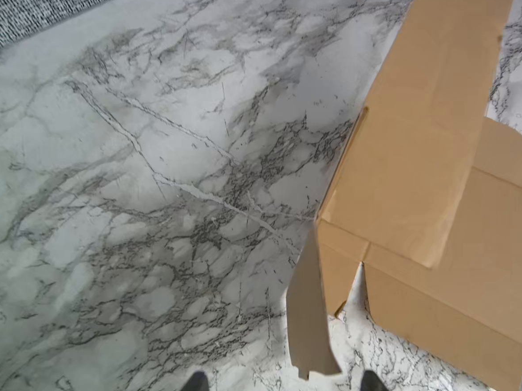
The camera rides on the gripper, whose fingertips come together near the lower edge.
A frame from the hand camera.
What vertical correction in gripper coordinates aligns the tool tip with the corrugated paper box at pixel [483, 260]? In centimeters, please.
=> 6.5 cm down.
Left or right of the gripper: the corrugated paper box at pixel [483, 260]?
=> Right.
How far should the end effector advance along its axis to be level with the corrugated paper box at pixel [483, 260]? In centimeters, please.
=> 16.3 cm.
